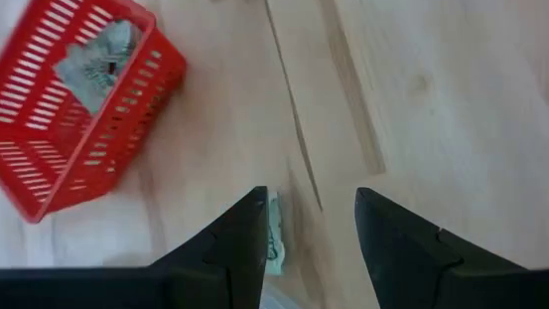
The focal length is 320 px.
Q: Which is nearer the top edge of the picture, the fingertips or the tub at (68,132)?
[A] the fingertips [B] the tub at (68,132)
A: B
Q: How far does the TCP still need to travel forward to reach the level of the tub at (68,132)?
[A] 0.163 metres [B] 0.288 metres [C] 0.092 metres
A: A
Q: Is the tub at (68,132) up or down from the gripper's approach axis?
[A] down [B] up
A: A
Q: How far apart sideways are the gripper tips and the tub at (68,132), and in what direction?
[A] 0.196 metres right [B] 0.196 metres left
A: B
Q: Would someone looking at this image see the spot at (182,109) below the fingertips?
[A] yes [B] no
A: B
